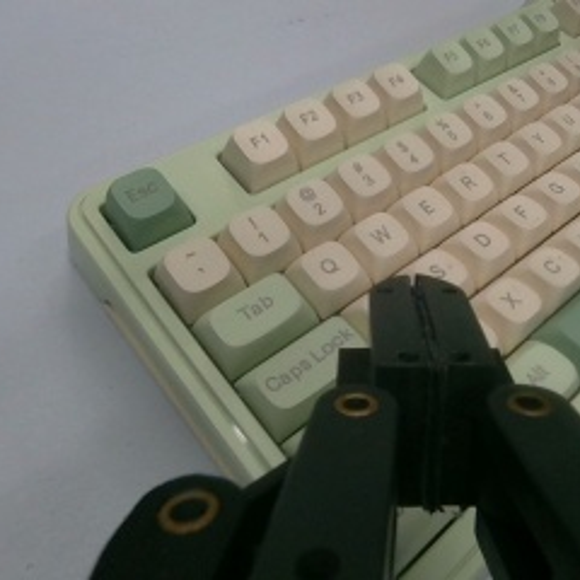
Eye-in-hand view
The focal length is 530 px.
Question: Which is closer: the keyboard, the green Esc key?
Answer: It's the green Esc key.

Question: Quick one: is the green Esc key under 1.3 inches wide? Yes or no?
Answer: Yes.

